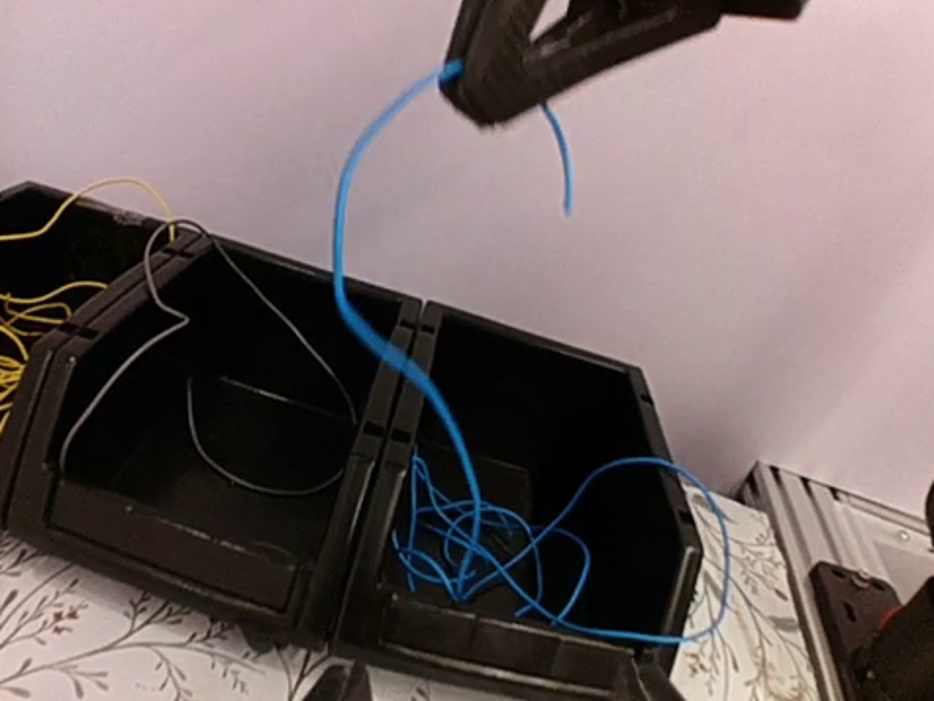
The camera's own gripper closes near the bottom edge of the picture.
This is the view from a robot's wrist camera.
<question>As viewed from the wrist camera, by how much is the divided black tray at <97, 240> above or below the gripper's line, in millimetres?</question>
<answer>Up by 8 mm.</answer>
<question>Is the black bin at <136, 509> at a distance of less than 80 mm from the tips of the gripper fingers? True or false?</question>
<answer>False.</answer>
<question>Does the end effector have to travel left to line up with the divided black tray at <97, 240>? True or false?</question>
<answer>True.</answer>
